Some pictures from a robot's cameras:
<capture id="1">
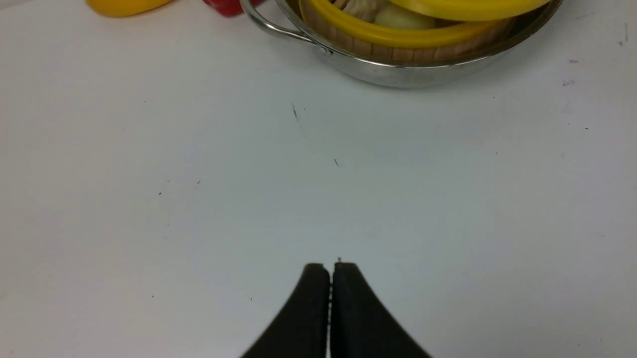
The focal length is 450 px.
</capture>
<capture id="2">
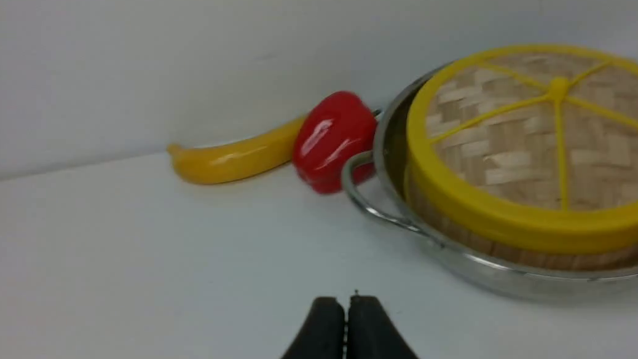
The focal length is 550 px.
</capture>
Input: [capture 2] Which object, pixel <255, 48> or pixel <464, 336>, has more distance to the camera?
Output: Pixel <255, 48>.
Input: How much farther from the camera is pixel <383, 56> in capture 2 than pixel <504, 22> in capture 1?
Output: 18.5 cm.
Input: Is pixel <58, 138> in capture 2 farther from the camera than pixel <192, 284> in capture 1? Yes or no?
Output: Yes.
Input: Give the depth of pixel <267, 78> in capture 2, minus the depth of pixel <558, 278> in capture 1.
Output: 21.0 cm.
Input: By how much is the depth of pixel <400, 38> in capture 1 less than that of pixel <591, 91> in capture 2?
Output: 7.4 cm.
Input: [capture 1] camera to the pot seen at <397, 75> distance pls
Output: 37.8 cm.
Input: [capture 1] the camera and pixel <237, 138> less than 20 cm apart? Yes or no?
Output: No.
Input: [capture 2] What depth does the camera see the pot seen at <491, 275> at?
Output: 37.6 cm.
